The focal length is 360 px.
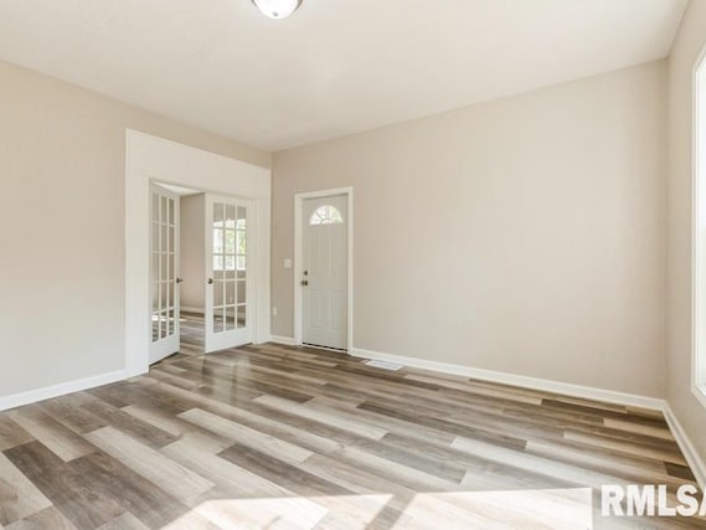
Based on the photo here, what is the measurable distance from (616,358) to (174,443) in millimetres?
3400

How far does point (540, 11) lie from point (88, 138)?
3738 mm

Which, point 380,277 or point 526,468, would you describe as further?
point 380,277

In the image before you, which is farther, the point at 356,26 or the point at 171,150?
the point at 171,150

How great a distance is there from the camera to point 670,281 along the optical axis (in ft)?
9.00

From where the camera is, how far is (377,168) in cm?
423

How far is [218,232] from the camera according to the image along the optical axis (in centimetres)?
463

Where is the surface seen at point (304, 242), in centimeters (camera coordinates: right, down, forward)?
(-67, -31, 490)

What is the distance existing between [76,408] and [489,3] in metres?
4.09

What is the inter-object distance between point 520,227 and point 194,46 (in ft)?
10.2

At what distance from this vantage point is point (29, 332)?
2.83 metres

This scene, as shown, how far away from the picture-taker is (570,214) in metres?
3.19

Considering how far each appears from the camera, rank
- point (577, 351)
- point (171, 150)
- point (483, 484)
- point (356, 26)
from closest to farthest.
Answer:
point (483, 484) < point (356, 26) < point (577, 351) < point (171, 150)

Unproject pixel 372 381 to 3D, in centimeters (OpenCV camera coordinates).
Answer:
(19, 113, 349)

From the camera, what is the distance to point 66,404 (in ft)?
9.22

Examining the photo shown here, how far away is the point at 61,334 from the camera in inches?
119

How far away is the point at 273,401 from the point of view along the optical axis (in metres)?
2.96

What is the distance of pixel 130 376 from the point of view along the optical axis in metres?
3.48

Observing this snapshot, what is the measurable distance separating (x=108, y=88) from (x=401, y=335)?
12.4 ft

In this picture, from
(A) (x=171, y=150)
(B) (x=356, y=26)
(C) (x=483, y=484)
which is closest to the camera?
(C) (x=483, y=484)

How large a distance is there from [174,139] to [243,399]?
9.41ft

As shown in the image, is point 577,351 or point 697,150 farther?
point 577,351

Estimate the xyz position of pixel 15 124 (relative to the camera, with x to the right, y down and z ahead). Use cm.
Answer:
(-270, -112, 275)
